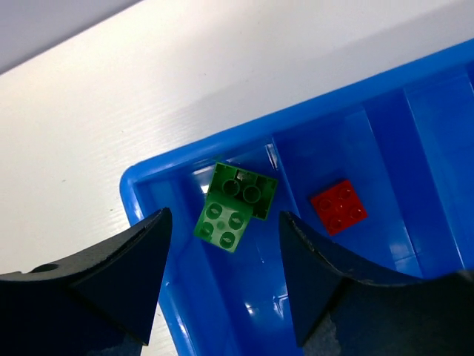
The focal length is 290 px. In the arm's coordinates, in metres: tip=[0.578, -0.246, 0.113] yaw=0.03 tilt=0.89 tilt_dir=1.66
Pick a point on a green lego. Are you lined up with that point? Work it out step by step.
Green lego: at (229, 211)
Where the gripper would land if it went straight down: (234, 204)
Gap right in the image ~ -0.003 m
Gap up in the image ~ -0.005 m
Image right, in the arm's axes = (cos(yaw), sin(yaw)) = (cos(0.03), sin(0.03)) = (1.000, 0.030)
Image up, in the arm's axes = (-sin(yaw), cos(yaw)) = (-0.030, 1.000)
Move = gap right * image right + gap up * image up = -0.003 * (1.000, 0.030) + (-0.005) * (-0.030, 1.000) = (-0.003, -0.005) m
Goal = tip + move = (0.578, -0.246) + (-0.003, -0.005) = (0.575, -0.251) m
Length of the move = sqrt((-0.003)**2 + (-0.005)**2) = 0.006 m
Lined up (within 0.02 m)? 0.006 < 0.02, so yes
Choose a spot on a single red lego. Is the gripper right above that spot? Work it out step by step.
Single red lego: at (338, 206)
Where the gripper would land if it went straight down: (234, 204)
Gap right in the image ~ 0.075 m
Gap up in the image ~ 0.000 m
Image right, in the arm's axes = (cos(yaw), sin(yaw)) = (cos(0.03), sin(0.03)) = (1.000, 0.030)
Image up, in the arm's axes = (-sin(yaw), cos(yaw)) = (-0.030, 1.000)
Move = gap right * image right + gap up * image up = 0.075 * (1.000, 0.030) + 0.000 * (-0.030, 1.000) = (0.075, 0.002) m
Goal = tip + move = (0.578, -0.246) + (0.075, 0.002) = (0.653, -0.244) m
Length of the move = sqrt(0.075**2 + 0.002**2) = 0.075 m
Lined up (within 0.02 m)? 0.075 >= 0.02, so no
